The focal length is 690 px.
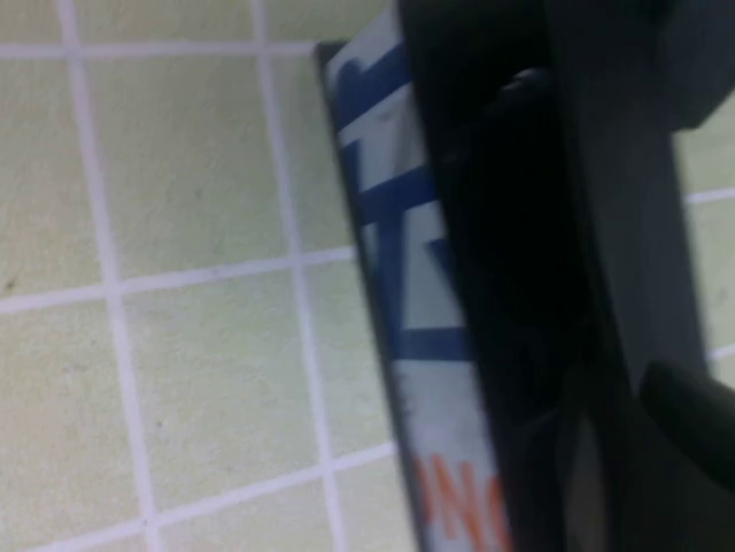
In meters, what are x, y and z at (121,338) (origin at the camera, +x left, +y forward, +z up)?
(0.050, 0.144, -0.010)

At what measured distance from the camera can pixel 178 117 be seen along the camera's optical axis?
149 millimetres

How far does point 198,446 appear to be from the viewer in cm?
14.9

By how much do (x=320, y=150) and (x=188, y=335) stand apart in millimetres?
52

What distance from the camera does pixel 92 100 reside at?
14.2 centimetres

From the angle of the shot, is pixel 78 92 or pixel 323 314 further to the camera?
pixel 323 314

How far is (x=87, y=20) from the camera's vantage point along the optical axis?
0.14 m

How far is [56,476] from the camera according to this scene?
0.14 meters

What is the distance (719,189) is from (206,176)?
6.34 inches

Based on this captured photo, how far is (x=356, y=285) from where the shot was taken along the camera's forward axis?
16.6 centimetres

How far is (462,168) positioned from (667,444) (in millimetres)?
61

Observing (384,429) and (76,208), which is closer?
(76,208)

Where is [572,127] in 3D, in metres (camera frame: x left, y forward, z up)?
(-0.032, 0.107, 0.025)

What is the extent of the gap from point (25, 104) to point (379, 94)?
2.73 inches

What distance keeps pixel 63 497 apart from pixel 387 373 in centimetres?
7.1

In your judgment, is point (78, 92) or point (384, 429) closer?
point (78, 92)

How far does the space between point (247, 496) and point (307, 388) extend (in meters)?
0.03

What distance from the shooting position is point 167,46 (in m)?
0.15

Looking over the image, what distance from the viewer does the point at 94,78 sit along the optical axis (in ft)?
0.47

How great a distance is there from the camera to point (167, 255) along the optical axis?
0.15 m

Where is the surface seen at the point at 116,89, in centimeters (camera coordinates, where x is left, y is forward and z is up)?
(5.1, 14.4, 4.1)
